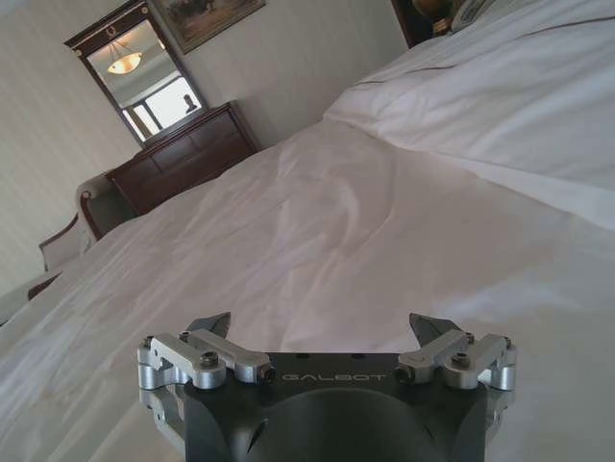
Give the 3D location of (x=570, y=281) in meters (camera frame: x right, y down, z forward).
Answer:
(0.184, 0.033, 0.258)

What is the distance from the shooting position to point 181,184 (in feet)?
9.811

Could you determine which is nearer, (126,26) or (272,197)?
(272,197)

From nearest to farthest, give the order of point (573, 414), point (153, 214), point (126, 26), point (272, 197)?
point (573, 414) < point (272, 197) < point (153, 214) < point (126, 26)

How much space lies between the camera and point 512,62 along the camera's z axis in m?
0.456

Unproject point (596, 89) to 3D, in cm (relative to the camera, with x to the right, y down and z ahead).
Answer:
(24.6, -12.1, 31.4)

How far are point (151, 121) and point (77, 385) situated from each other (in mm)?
3117

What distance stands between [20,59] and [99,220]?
1471 millimetres

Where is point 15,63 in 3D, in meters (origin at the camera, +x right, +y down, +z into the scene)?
(-2.287, -1.359, 2.962)

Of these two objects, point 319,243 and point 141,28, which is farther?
point 141,28

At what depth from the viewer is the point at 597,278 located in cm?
24.9

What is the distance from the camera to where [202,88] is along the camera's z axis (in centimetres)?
315.6

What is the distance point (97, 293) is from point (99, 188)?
229.5 centimetres

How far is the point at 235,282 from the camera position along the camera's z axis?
0.542 m

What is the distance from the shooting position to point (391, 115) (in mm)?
771

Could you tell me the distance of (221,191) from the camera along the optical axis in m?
1.141

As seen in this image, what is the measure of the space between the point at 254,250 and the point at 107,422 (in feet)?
0.985

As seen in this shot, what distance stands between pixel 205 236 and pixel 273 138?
105.92 inches

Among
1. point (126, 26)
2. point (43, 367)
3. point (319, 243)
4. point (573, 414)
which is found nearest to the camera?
point (573, 414)

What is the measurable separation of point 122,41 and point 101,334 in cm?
311.5

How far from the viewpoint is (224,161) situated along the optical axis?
2.951 metres

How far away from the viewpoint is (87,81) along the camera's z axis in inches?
120.15
